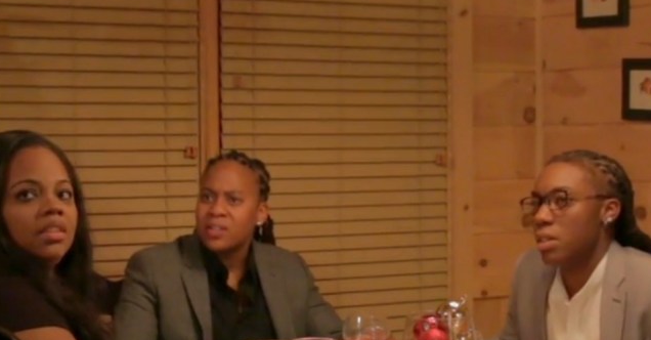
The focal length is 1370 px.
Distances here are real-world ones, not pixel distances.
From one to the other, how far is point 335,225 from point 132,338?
123 centimetres

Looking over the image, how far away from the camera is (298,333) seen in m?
3.80

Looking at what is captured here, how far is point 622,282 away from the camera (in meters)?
3.09

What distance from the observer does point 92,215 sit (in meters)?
4.22

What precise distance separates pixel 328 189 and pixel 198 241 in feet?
3.05

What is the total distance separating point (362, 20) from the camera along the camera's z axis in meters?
4.60

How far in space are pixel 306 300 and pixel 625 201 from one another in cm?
102

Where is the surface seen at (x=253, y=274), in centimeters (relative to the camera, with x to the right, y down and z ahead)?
(-20, 29, 379)

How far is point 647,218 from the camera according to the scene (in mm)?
4546

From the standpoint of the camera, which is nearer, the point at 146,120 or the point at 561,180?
the point at 561,180

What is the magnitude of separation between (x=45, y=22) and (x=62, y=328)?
6.49 feet

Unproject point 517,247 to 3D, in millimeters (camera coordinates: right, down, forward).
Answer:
(696, 280, 4934)

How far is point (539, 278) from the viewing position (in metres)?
3.31

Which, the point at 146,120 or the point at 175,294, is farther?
the point at 146,120

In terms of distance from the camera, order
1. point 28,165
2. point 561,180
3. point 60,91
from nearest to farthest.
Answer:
point 28,165, point 561,180, point 60,91

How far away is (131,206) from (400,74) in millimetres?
1052

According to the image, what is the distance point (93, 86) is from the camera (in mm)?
4206

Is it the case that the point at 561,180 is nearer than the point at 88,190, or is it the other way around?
the point at 561,180

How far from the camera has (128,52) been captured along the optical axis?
4255 mm

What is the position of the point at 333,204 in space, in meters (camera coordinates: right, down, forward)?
(0.03, 0.12, 4.59)

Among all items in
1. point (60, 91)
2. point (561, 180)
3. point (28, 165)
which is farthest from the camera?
point (60, 91)

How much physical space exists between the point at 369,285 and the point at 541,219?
157 centimetres

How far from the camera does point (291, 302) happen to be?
12.4 feet
